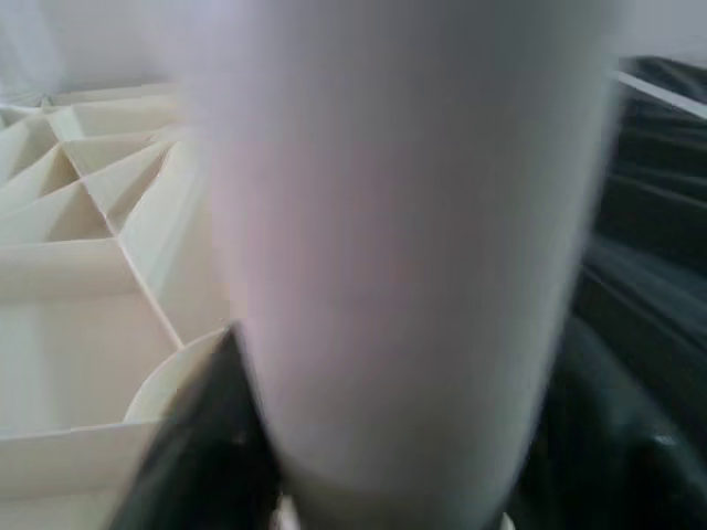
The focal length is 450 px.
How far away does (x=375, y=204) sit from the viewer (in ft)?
0.17

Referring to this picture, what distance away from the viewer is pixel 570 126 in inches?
2.04

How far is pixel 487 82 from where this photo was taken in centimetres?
4.6

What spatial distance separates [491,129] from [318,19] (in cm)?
2.1

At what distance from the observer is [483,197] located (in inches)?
2.02

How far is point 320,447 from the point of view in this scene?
0.06 m

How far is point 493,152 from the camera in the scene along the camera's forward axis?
0.161ft

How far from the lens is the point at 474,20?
4.3 centimetres

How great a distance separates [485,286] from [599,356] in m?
0.02

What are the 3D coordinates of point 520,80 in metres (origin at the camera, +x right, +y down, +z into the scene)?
(0.017, -0.019, 0.046)

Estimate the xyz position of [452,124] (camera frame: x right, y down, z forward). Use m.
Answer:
(0.010, -0.015, 0.048)

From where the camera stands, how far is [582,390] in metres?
0.06

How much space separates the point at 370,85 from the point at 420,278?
24 millimetres

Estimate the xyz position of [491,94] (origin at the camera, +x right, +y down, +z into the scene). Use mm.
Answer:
(14, -17, 46)

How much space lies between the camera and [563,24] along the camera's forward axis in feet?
0.15

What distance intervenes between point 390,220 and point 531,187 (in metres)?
0.02
